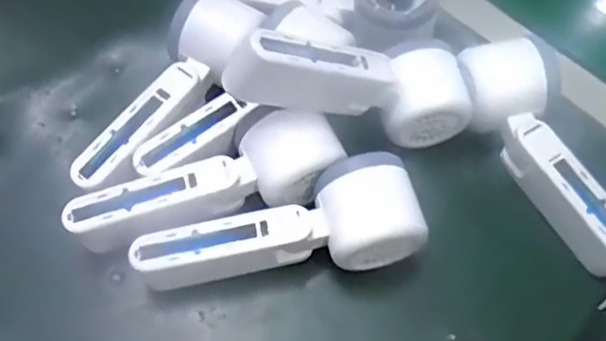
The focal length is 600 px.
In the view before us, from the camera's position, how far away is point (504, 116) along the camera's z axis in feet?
1.28

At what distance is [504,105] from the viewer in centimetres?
38.7

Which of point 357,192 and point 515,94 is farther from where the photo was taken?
point 515,94

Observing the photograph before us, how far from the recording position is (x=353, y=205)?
344 millimetres

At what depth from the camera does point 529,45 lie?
38.5 centimetres

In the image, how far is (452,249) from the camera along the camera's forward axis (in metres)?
0.38

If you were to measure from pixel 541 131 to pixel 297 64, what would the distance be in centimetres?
16.2

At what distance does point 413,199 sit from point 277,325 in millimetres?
108

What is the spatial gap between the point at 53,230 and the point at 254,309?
0.430ft

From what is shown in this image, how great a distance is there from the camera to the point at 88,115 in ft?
1.37

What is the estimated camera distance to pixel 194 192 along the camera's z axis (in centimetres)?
34.9

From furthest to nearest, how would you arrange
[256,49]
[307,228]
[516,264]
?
[516,264] → [307,228] → [256,49]

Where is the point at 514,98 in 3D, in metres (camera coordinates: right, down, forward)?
(0.135, -0.046, 0.385)

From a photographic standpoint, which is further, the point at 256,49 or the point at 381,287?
the point at 381,287

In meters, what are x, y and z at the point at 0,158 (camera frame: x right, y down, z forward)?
(-0.196, -0.008, 0.391)

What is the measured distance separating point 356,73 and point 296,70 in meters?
0.04

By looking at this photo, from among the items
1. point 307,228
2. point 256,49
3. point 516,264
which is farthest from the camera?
point 516,264

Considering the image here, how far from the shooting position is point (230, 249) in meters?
0.34

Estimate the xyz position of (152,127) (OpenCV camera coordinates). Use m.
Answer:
(-0.092, -0.026, 0.369)

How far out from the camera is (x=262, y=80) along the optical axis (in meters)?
0.33

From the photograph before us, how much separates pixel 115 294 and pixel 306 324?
11.5cm

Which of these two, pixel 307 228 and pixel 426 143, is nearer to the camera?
pixel 307 228
